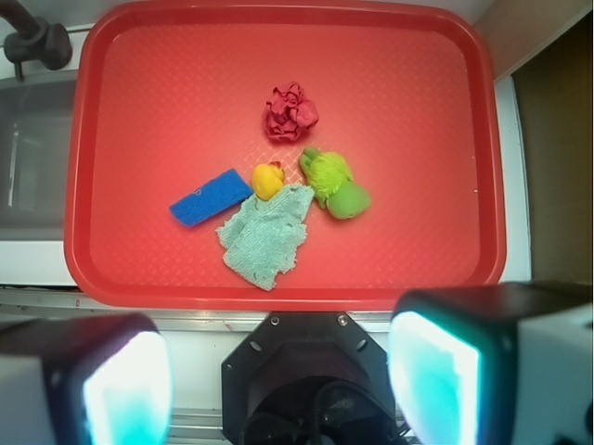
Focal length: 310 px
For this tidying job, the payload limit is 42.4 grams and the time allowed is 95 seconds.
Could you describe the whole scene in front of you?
I see a red tray holding a few small things: a crumpled red item, a blue rectangular piece, a small yellow object, a green toy-like object and a ragged pale teal cloth. A grey sink basin with a dark tap is to the left of the tray. My gripper is at the bottom of the view, with bright cyan-white light on both sides.

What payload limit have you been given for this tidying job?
My payload limit for this job is 42.4 grams.

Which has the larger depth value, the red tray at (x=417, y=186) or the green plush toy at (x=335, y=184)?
the red tray

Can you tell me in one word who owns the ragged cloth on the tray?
Unknown

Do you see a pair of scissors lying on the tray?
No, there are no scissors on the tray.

